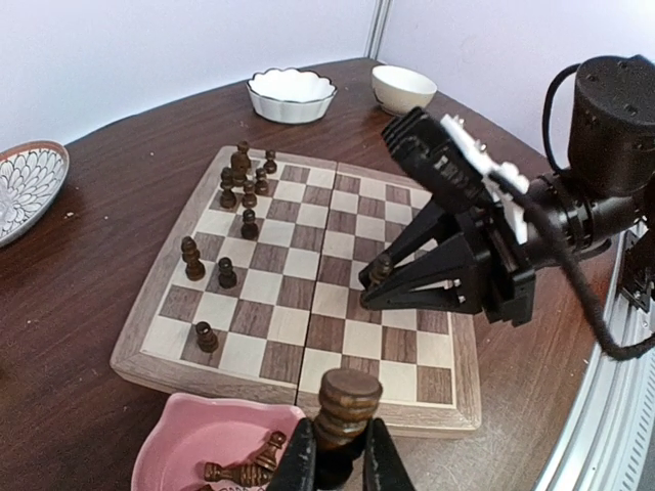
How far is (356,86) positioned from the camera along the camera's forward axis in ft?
2.081

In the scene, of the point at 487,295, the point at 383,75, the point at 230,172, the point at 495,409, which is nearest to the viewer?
the point at 487,295

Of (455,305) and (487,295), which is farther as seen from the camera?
(455,305)

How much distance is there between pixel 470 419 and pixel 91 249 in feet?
1.266

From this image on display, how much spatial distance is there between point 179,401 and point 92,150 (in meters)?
0.415

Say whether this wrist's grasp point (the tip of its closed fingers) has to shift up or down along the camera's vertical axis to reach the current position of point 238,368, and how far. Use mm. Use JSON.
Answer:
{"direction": "down", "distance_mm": 27}

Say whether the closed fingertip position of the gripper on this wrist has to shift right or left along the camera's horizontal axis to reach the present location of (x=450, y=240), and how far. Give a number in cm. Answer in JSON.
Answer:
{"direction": "right", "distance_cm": 6.5}

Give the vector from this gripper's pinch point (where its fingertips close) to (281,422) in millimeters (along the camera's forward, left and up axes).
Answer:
(112, 37, -56)

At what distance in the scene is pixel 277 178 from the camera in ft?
1.201

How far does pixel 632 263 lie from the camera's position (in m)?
0.406

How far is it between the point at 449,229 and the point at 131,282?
277 mm

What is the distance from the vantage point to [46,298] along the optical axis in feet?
0.823

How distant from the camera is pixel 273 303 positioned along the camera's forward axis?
268 millimetres

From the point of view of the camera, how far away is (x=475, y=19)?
600 mm

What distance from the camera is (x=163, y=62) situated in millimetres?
465

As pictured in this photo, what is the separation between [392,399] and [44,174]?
0.490 metres

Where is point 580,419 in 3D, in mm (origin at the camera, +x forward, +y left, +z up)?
(257, -242, -163)

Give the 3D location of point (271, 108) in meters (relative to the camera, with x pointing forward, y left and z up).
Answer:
(0.466, 0.096, 0.214)

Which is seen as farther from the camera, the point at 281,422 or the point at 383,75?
the point at 383,75

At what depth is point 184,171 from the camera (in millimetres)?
390

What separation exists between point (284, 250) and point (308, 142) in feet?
0.732

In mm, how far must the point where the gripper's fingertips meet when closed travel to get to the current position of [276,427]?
139

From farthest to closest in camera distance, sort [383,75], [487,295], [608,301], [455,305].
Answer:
[383,75] → [608,301] → [455,305] → [487,295]

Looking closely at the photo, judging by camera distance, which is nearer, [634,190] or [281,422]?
[634,190]

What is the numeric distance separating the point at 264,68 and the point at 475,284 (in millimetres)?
640

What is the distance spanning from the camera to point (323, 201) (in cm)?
35.4

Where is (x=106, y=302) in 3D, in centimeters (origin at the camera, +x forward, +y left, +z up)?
(26.5, 21.0, -4.3)
